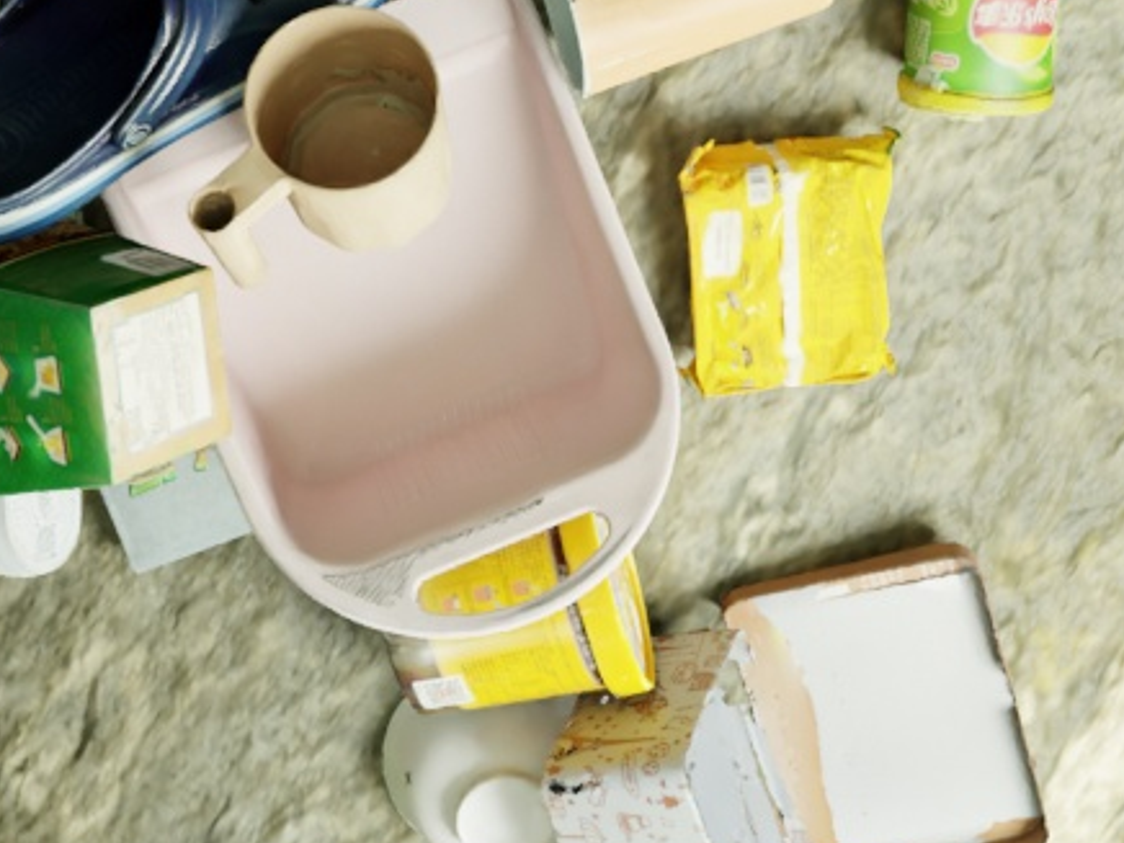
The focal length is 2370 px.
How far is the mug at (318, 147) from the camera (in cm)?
103.2
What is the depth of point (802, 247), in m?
1.113
